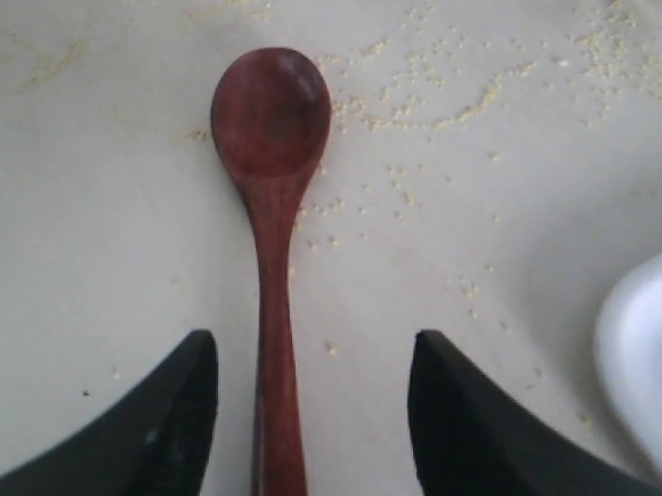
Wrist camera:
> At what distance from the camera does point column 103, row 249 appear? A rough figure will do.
181 mm
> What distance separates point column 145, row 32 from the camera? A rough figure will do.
226 mm
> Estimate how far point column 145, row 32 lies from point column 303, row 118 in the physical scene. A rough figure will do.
87 mm
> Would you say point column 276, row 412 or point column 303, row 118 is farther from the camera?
Point column 303, row 118
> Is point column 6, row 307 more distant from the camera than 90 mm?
Yes
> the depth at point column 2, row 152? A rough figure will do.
199 mm
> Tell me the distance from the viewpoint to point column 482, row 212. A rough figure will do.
186 mm
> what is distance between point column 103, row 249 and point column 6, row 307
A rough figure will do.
32 mm
